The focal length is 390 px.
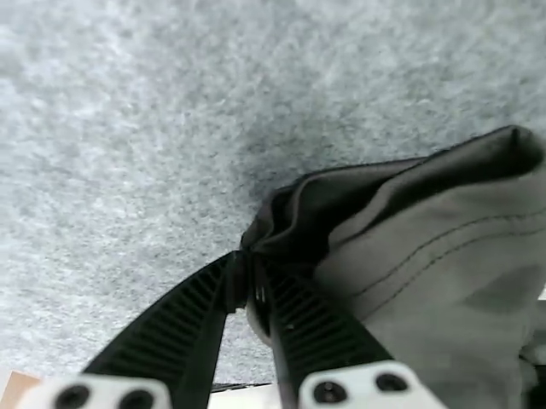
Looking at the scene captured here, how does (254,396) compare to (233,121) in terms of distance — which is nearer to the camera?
(233,121)

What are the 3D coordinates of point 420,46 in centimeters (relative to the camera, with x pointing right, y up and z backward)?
(3.6, 3.6, -9.1)

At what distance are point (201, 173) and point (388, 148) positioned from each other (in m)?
0.055

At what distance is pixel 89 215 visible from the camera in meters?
0.128

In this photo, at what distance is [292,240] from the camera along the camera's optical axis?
0.411ft

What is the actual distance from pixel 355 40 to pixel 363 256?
0.212 feet

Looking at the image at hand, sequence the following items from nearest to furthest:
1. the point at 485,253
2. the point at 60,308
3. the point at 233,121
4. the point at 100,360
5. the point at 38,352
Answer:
the point at 100,360 → the point at 233,121 → the point at 485,253 → the point at 60,308 → the point at 38,352

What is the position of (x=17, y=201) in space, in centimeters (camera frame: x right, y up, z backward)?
(-7.7, 0.0, -12.2)

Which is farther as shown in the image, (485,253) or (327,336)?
(485,253)

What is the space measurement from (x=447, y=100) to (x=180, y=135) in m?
0.071

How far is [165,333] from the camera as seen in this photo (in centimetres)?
9.0

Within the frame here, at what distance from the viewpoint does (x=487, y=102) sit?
4.06 inches

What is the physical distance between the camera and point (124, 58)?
8.9 centimetres

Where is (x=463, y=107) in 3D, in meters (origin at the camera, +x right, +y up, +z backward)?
(0.053, 0.025, -0.104)

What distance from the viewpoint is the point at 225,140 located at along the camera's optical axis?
0.353 feet

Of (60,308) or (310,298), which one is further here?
(60,308)

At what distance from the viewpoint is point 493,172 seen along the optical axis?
0.363ft

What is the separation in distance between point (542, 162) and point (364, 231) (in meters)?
0.051

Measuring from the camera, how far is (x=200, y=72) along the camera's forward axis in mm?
92

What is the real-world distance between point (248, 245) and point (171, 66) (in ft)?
0.214

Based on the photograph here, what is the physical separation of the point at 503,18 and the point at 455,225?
58 millimetres

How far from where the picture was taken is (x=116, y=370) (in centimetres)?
8.0

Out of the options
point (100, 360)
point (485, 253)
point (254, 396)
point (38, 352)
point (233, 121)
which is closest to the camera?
point (100, 360)
